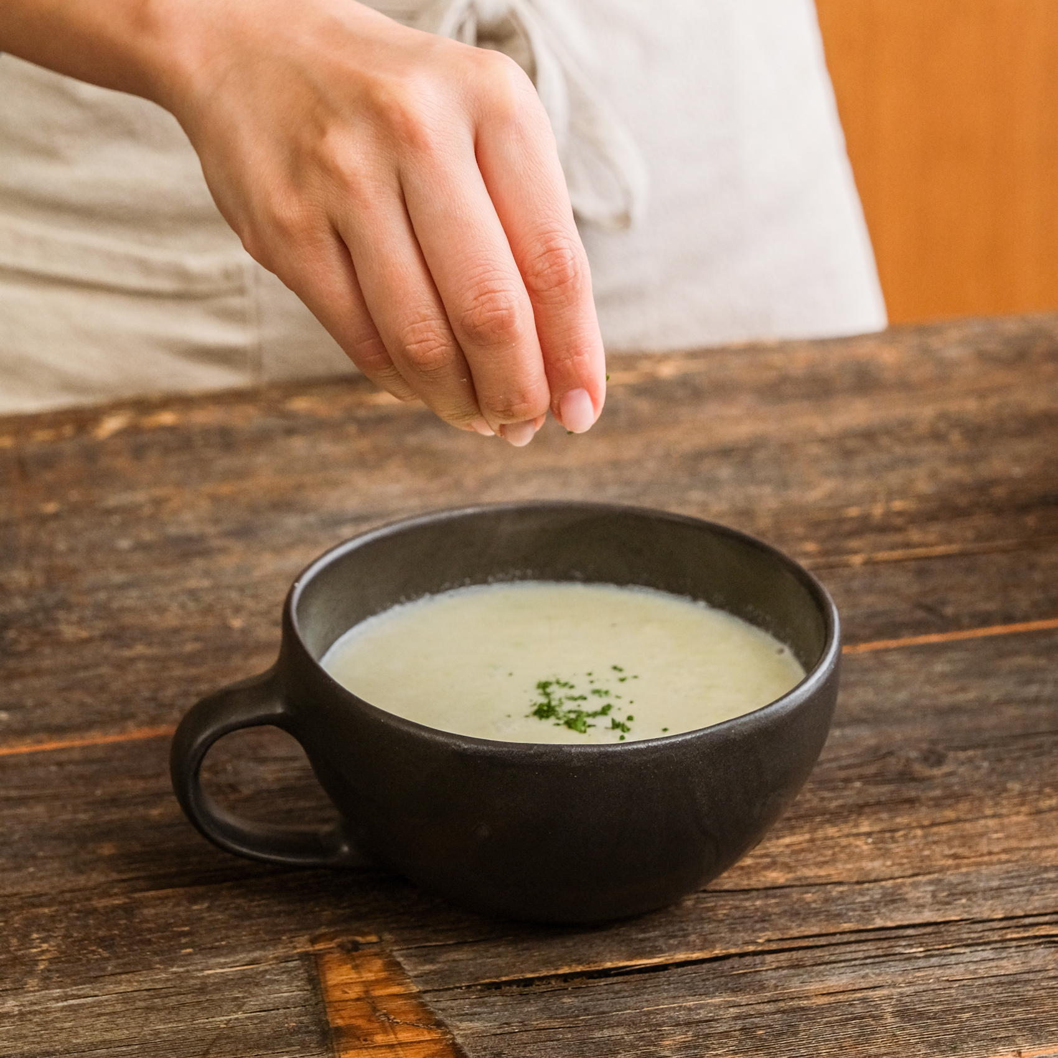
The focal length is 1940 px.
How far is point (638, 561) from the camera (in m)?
0.535
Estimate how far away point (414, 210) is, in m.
0.451
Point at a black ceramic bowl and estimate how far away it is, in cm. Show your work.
Location: (531, 788)
Edges: (172, 757), (833, 698)
Span in the image = sqrt((833 - 172)^2 + (757 - 698)^2) = 664 px
Physical span: about 14.9 cm
Depth = focal length * physical span / span in the image = 1940 * 14.9 / 664 = 43.5 cm
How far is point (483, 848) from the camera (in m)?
0.424
